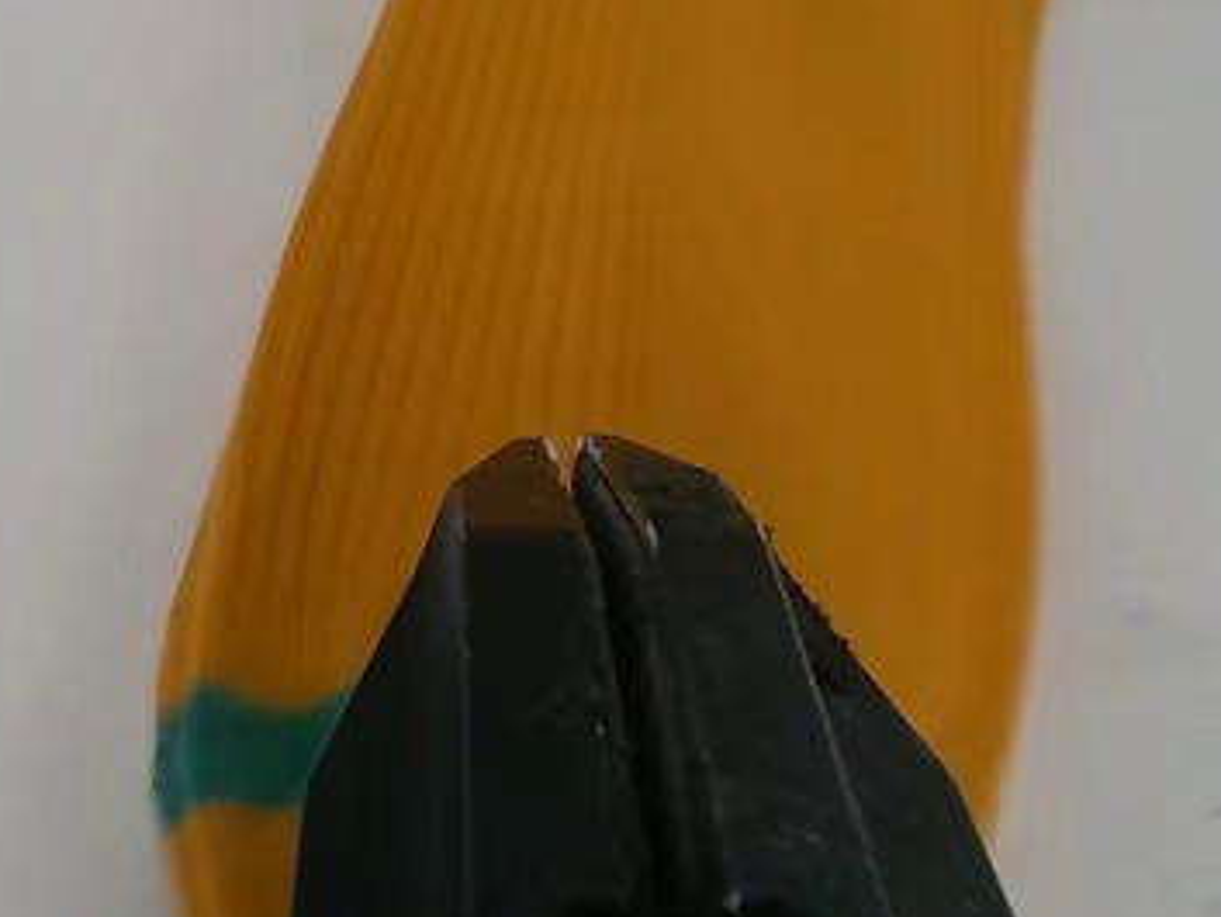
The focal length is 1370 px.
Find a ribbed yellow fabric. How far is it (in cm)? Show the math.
Position in the image: (672, 171)
Opposite edges: (334, 134), (1018, 212)
Span in the image = √((1018 - 334)² + (212 - 134)²) = 688 px
True span ≈ 7.6 cm
Depth = focal length · true span / span in the image = 1370 · 7.6 / 688 = 15.1 cm
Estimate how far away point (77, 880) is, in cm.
12.0
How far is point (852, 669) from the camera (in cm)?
7.1
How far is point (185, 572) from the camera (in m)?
0.129
